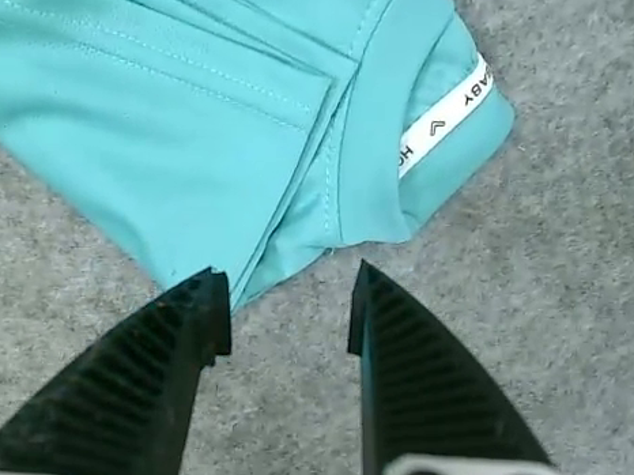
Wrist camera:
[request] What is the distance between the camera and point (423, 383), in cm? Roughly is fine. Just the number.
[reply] 10
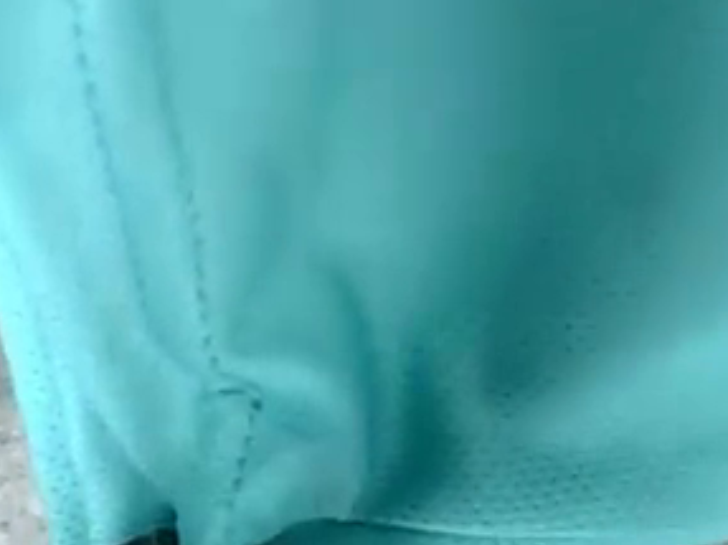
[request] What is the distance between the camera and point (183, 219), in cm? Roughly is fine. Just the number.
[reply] 11
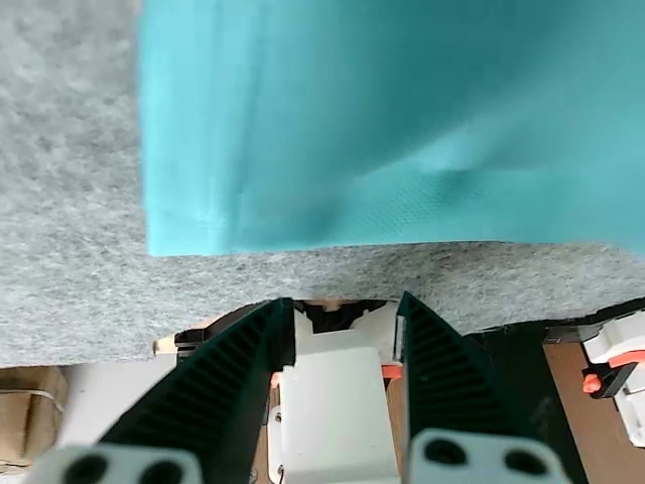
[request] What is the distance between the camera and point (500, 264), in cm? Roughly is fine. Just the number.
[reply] 19
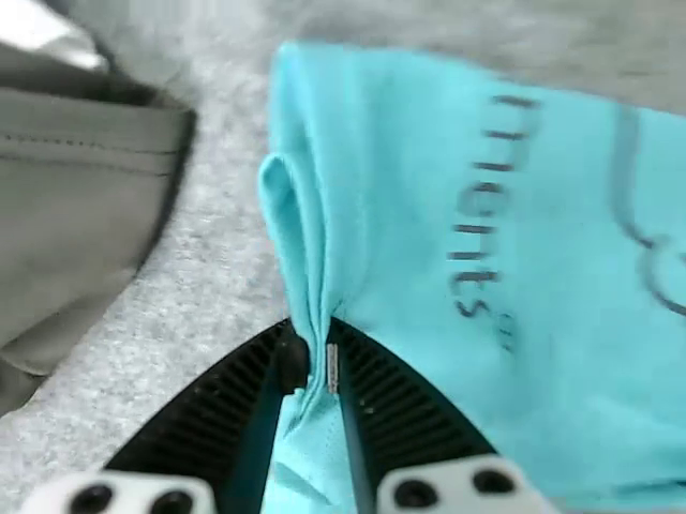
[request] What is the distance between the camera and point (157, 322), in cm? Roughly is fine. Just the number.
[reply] 17
